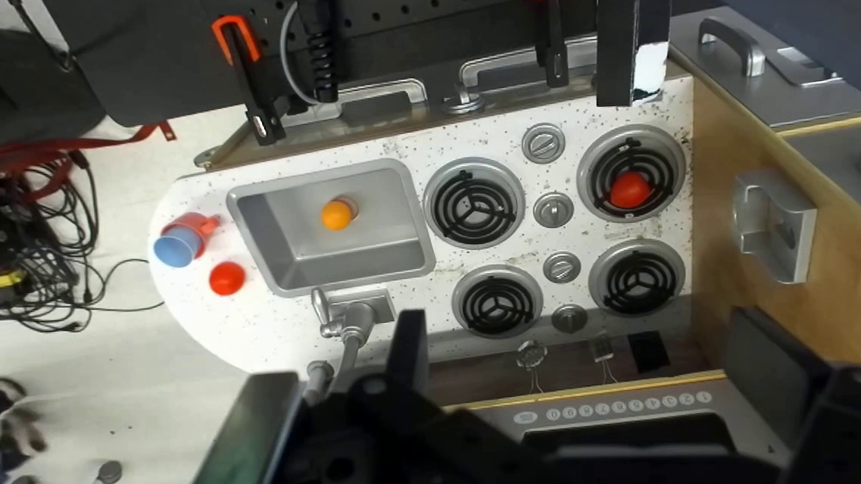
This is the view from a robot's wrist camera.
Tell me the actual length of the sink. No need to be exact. about 25cm
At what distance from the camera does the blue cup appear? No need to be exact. about 70cm
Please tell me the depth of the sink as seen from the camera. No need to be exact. about 81cm
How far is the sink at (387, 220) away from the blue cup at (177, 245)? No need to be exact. about 27cm
